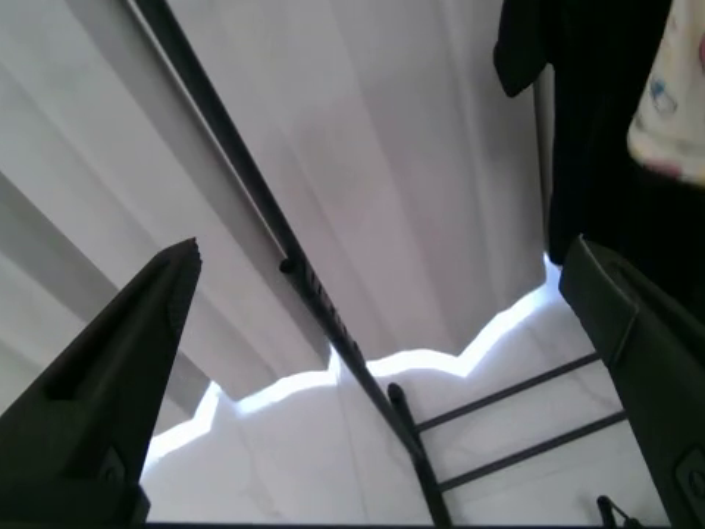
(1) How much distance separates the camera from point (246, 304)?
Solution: About 1.058 m
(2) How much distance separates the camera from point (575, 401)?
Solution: About 1.063 m
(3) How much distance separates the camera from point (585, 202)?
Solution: About 0.781 m
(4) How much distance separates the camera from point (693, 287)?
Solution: About 0.730 m
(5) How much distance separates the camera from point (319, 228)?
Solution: About 0.918 m
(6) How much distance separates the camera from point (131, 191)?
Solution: About 0.795 m
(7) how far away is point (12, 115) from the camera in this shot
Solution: About 0.660 m
